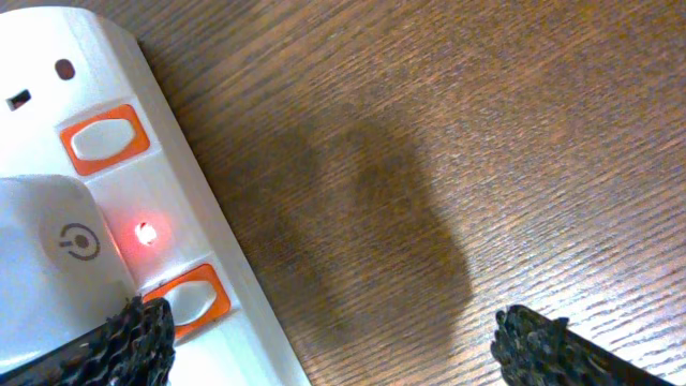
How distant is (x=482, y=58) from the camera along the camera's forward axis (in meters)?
0.11

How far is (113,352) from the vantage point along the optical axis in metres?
0.07

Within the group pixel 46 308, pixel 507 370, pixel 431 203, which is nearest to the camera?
pixel 46 308

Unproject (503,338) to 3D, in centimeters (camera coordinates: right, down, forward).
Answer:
(4.5, 4.1, 9.6)

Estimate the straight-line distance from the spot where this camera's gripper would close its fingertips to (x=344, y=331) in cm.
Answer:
2.9

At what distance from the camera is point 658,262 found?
0.348 feet

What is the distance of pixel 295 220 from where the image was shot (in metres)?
0.12

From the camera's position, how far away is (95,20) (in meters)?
0.11

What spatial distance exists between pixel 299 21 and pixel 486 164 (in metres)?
0.08

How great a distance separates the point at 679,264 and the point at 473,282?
2.39 inches

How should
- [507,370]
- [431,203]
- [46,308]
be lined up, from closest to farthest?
[46,308] → [507,370] → [431,203]

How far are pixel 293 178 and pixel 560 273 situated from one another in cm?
9.3

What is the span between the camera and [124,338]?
7.5cm

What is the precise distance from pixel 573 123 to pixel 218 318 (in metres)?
0.12

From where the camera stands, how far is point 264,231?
124mm

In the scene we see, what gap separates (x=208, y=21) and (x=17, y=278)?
9.8cm

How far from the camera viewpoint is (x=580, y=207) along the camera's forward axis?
0.358ft

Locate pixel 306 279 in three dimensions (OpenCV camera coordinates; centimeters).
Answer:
(-1.2, 3.1, 12.2)

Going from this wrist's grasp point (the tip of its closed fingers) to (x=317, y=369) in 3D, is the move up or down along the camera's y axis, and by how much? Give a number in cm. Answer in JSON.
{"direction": "down", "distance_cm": 2.8}

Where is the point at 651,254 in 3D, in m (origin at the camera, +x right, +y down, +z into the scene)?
(0.096, 0.019, 0.106)

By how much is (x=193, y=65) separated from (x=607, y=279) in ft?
0.52

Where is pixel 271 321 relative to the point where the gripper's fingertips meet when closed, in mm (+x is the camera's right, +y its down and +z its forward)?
(-23, 9, 22)

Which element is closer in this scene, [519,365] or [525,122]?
[519,365]

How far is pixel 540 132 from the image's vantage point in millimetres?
110

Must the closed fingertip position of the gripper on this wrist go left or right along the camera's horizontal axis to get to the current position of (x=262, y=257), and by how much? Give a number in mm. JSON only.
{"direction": "left", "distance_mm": 28}

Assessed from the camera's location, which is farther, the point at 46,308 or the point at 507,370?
the point at 507,370
